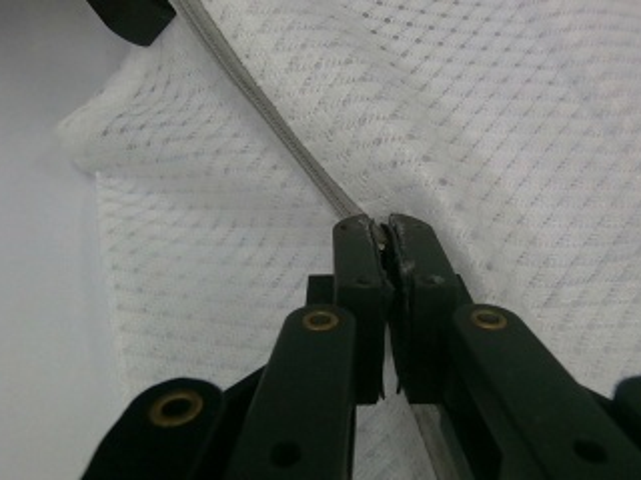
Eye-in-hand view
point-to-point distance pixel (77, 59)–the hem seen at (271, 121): 12 centimetres
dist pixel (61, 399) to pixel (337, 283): 12 centimetres
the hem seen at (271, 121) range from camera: 13 centimetres
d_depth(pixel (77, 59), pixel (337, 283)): 12 centimetres
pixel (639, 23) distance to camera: 14 centimetres
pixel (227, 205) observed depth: 15 centimetres
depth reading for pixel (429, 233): 9 centimetres
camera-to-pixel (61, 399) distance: 14 centimetres
